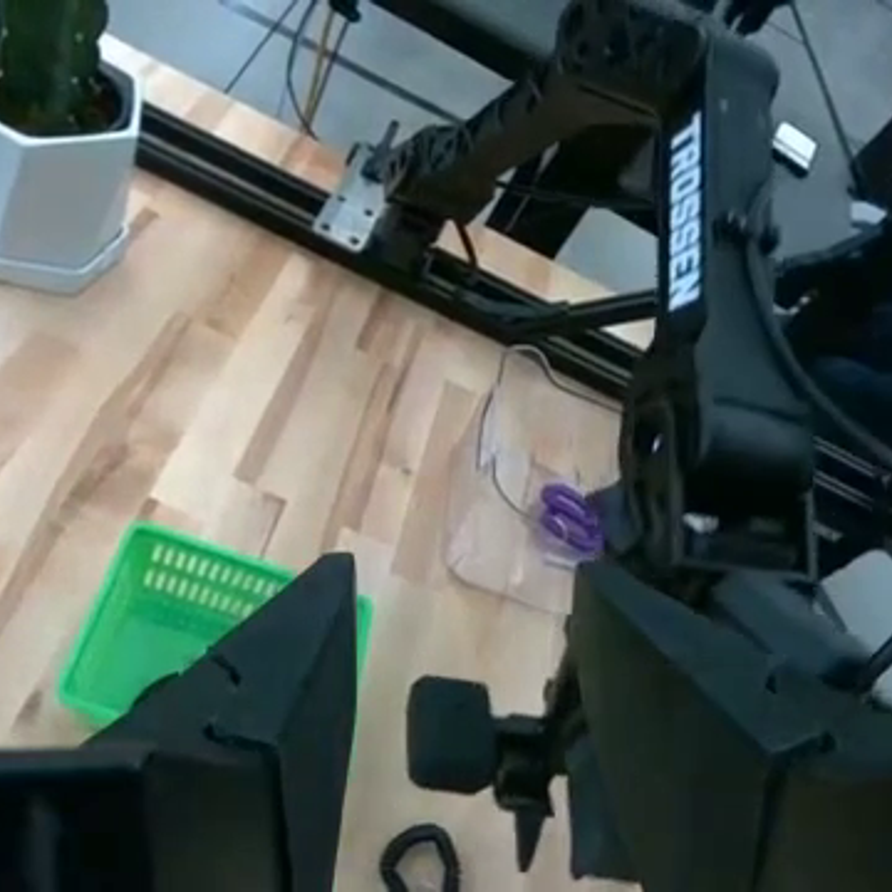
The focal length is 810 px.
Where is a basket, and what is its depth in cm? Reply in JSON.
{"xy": [184, 585], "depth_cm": 51.0}
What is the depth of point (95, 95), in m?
0.571
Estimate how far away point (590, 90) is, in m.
0.447
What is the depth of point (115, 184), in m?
0.587
